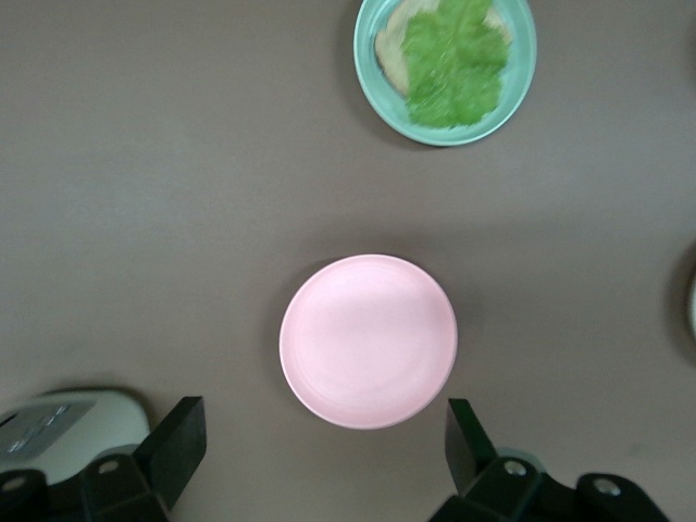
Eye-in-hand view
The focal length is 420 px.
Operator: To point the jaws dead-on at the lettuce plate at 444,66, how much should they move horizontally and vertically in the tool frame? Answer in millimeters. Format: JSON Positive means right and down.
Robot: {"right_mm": 106, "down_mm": -244}
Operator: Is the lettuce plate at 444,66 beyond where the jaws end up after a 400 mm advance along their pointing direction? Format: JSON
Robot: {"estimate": false}
